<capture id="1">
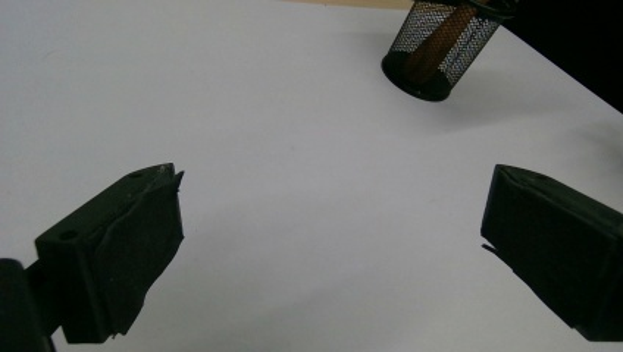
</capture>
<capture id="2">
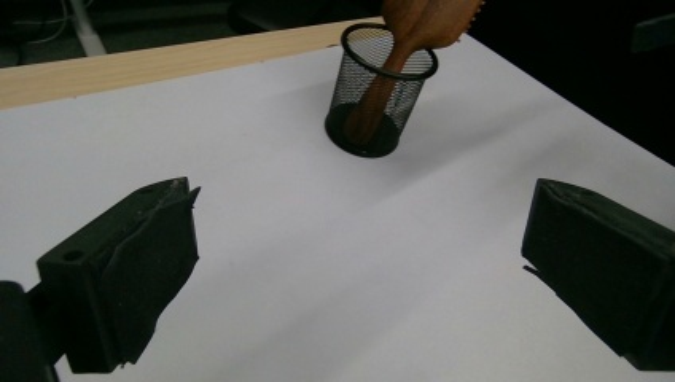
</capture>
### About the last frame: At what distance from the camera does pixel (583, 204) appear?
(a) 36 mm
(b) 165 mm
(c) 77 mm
(c)

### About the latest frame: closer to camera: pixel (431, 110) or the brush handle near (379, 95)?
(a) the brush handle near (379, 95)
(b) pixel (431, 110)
(a)

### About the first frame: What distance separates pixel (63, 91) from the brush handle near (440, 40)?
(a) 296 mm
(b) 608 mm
(a)

